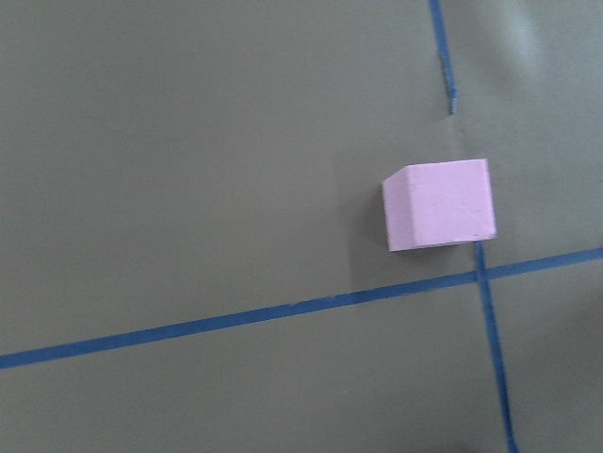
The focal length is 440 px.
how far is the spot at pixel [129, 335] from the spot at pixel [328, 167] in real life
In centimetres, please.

21.0

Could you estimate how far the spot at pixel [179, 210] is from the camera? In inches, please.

14.0

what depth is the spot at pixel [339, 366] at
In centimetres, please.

35.7

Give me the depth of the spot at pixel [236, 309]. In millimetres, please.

353

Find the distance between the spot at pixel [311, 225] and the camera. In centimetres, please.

36.8

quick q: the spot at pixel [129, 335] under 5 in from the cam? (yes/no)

No.

